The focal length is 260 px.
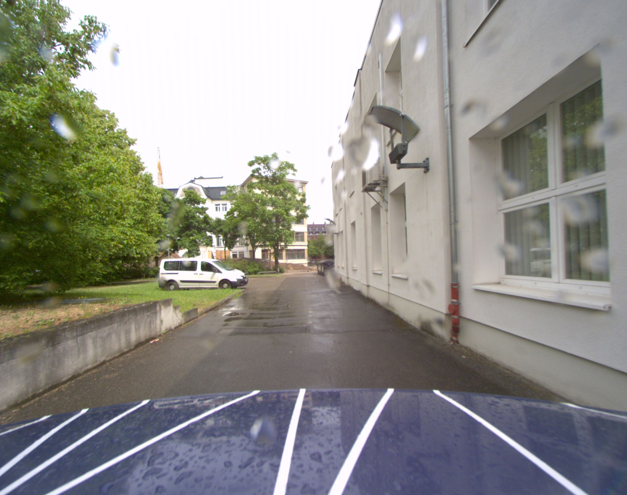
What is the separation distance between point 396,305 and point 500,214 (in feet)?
11.9

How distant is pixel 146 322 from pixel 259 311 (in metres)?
4.23

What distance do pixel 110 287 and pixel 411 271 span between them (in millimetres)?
20585

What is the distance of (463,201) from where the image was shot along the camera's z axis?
4.27 metres

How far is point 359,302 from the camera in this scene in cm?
996

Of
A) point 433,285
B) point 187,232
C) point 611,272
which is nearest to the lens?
point 611,272

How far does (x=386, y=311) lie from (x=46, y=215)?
829 centimetres

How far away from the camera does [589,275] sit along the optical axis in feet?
10.2

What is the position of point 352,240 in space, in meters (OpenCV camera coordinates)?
(1.94, -0.32, 13.32)

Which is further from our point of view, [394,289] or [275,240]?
[275,240]

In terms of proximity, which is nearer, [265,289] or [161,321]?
[161,321]

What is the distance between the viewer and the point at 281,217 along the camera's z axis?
33482 mm

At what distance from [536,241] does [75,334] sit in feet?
21.8

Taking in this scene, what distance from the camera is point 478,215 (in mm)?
4029

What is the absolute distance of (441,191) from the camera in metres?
4.65

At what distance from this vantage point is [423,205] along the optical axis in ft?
17.6

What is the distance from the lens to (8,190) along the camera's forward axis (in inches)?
184

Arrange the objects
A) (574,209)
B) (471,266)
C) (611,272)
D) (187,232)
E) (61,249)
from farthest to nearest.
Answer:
1. (187,232)
2. (61,249)
3. (471,266)
4. (574,209)
5. (611,272)

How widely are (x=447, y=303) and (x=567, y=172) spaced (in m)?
2.35

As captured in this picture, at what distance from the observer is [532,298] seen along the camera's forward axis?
3467 millimetres

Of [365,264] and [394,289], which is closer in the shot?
[394,289]

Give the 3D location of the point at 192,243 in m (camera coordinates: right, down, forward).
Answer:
(-13.37, -0.38, 28.17)

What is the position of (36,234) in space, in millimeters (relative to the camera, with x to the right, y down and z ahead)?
(-5360, -251, 4828)
